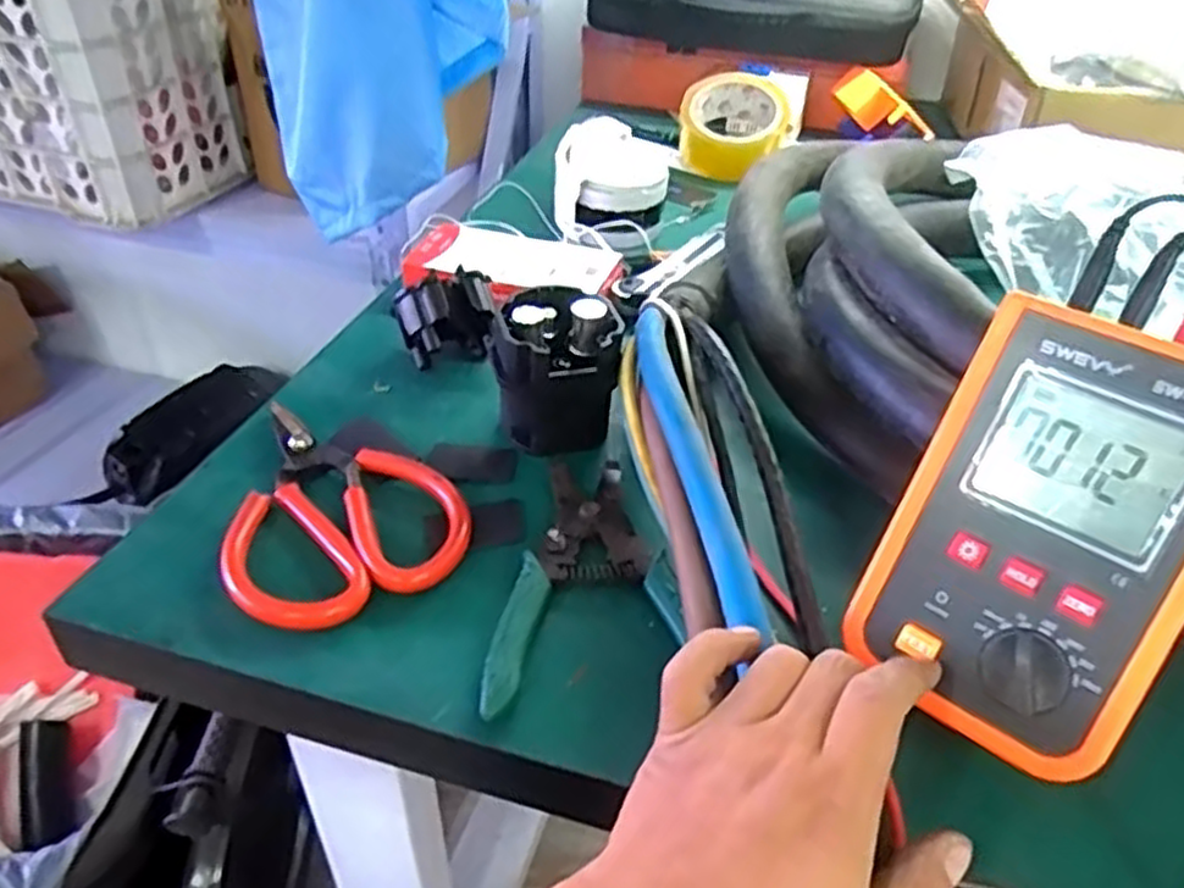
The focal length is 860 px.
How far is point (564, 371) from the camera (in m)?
0.443
